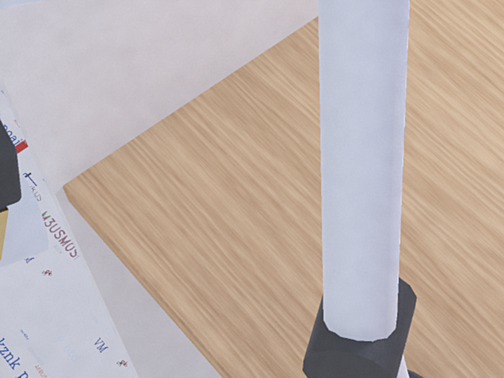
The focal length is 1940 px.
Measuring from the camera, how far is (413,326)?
5.886 ft

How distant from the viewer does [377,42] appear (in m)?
1.26

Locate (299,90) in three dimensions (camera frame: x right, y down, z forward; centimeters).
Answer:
(4.9, -10.2, 200.1)

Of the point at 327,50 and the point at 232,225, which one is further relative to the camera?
the point at 232,225

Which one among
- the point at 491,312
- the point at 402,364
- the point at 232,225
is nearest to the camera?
the point at 402,364

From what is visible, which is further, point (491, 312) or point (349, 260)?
point (491, 312)

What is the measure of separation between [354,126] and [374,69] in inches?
2.44

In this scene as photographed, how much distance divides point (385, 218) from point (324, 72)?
0.16 meters

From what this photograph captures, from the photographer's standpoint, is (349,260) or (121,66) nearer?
(349,260)

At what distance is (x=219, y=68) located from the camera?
201.9 cm

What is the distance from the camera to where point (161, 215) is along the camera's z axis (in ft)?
6.35

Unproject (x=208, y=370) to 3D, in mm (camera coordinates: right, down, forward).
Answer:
(-52, 218, 2330)

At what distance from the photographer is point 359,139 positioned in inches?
52.79

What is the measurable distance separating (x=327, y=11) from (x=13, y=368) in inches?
63.21

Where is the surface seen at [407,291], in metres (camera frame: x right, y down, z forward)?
(0.128, 0.085, 1.600)

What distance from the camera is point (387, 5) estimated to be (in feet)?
4.04

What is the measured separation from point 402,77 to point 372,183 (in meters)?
0.10

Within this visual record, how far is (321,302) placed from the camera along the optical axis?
1.61 meters

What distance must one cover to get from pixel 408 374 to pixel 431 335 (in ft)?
0.24

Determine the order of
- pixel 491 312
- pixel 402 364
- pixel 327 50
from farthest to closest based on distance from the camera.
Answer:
pixel 491 312, pixel 402 364, pixel 327 50

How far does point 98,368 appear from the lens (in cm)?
273.5

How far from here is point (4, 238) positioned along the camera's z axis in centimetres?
155.8

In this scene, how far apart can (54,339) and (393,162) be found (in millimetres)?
1474
